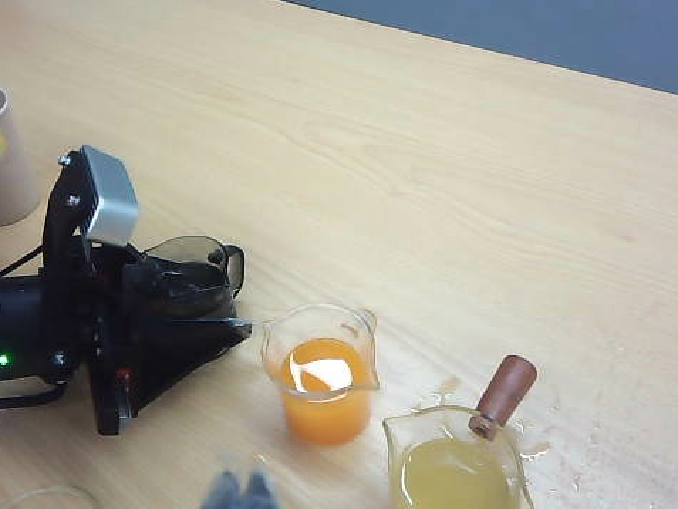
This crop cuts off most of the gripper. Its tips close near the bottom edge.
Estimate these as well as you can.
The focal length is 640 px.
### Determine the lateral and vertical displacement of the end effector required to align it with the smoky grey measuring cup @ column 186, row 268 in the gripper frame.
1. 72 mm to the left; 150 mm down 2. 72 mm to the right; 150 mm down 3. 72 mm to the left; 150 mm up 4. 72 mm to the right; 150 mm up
1

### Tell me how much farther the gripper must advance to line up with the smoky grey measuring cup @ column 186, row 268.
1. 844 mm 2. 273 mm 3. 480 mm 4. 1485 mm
2

